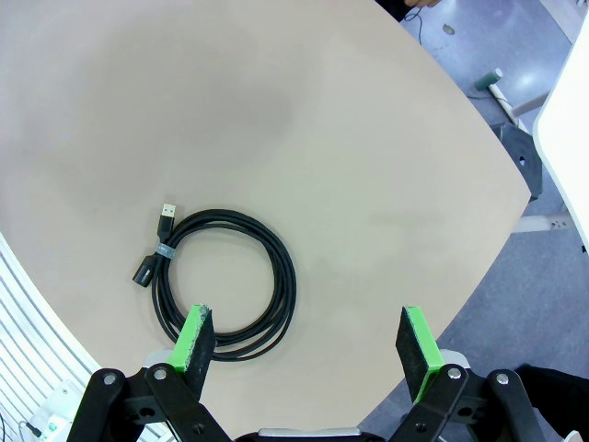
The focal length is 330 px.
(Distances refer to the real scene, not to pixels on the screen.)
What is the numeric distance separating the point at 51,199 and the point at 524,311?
1986 millimetres

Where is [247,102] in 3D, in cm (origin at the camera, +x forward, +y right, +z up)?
(36.3, -5.6, 14.5)

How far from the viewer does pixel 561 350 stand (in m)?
1.542

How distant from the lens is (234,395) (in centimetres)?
33.9

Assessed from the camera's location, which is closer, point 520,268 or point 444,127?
point 444,127

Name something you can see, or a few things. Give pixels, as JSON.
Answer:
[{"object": "cable", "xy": [225, 286]}]

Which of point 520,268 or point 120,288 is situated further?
point 520,268

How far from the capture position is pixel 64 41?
0.319 meters

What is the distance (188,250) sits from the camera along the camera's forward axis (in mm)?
341

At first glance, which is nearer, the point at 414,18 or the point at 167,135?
the point at 167,135

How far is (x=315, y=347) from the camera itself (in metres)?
0.361

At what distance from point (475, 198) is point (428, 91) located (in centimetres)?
16.3

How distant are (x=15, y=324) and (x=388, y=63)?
0.724 metres

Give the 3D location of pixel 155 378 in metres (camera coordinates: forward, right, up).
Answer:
(0.086, -0.042, -0.044)

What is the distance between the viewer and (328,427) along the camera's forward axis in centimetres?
35.6

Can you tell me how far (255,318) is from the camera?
0.349m

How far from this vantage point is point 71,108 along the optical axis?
321 mm

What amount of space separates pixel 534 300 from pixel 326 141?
1791 mm
